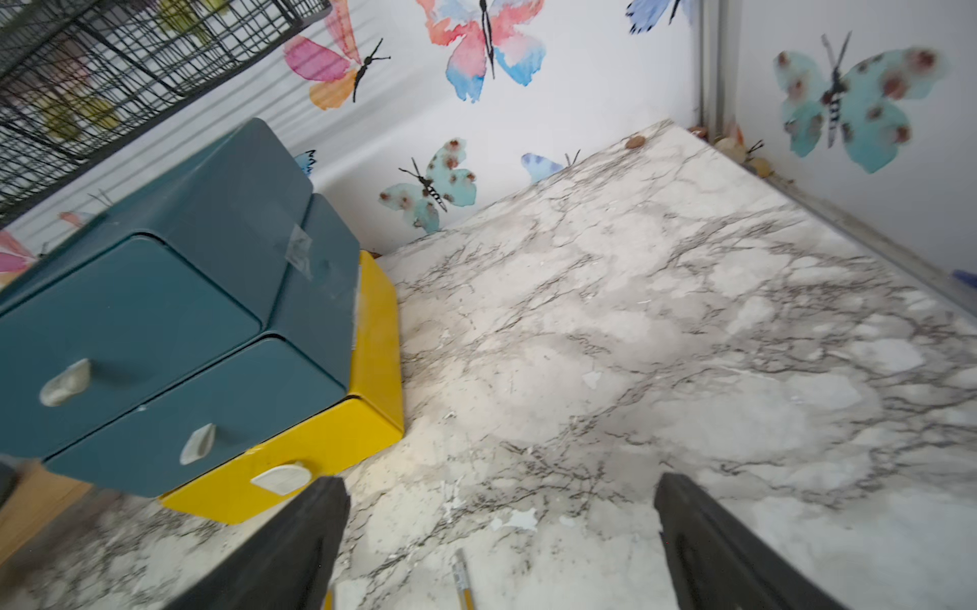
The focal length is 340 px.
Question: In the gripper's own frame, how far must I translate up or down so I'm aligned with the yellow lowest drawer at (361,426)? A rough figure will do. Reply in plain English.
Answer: Shift 12 centimeters down.

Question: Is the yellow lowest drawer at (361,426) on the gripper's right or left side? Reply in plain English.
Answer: That's left.

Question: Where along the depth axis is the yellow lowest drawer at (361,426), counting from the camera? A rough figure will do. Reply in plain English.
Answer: That's 27 centimeters.

